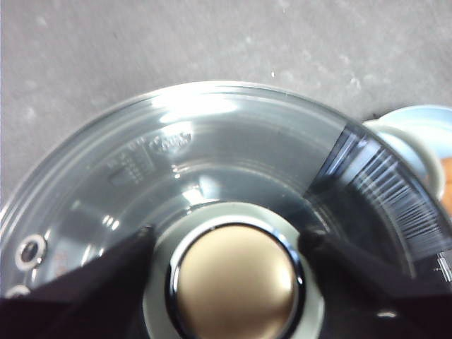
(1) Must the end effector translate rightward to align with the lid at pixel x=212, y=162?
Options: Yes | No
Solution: No
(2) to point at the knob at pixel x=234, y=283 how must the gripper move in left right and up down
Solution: right 0.1 cm, down 0.4 cm
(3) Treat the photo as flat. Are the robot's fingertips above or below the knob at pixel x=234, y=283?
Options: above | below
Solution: above
